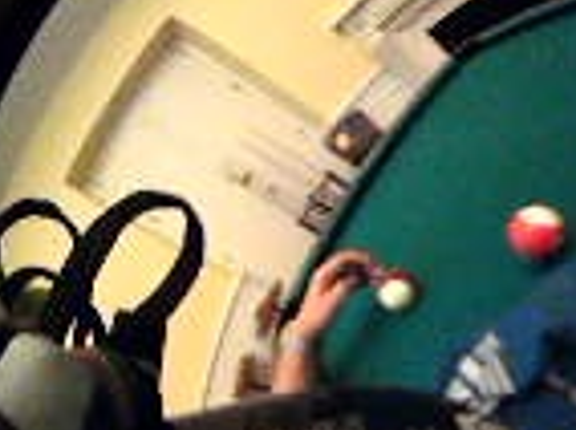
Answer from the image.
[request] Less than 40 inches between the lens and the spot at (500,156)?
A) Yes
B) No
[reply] A) Yes
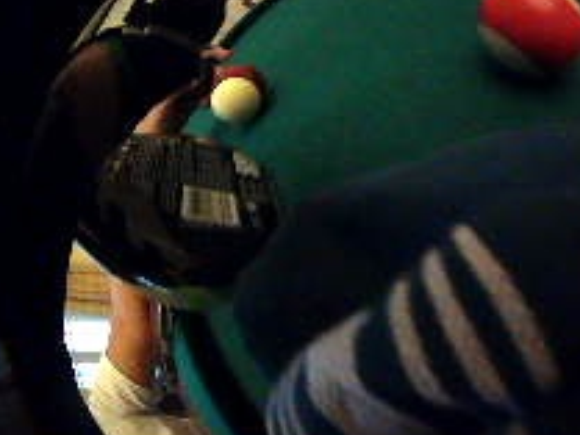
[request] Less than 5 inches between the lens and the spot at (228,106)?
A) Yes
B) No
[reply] B) No
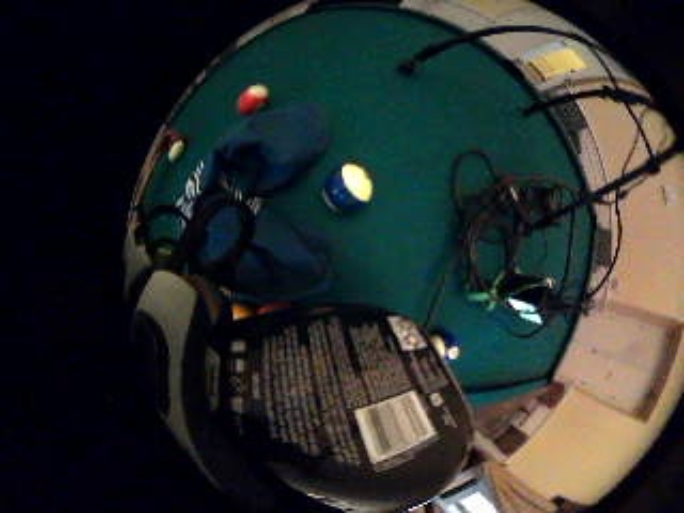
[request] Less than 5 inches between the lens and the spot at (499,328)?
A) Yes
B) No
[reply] B) No
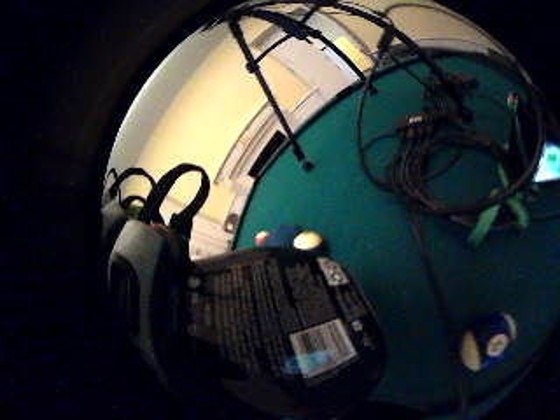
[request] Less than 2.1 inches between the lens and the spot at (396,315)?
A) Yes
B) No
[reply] B) No
